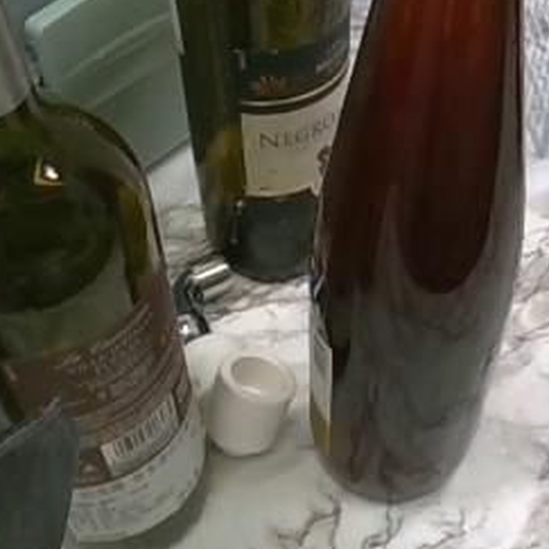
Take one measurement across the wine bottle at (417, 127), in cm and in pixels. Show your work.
Actual size ≈ 5.2 cm
Edges: (342, 117), (521, 143)
Size in the image = √((521 - 342)² + (143 - 117)²) = 181 px
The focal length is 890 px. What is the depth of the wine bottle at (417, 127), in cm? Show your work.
Depth = focal length · actual size / size in the image = 890 · 5.2 / 181 = 25.6 cm
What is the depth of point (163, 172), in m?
0.512
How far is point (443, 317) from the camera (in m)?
0.293
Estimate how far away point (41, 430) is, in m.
0.135
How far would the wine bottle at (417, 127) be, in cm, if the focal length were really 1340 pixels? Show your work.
Depth = focal length · actual size / size in the image = 1340 · 5.2 / 181 = 38.5 cm
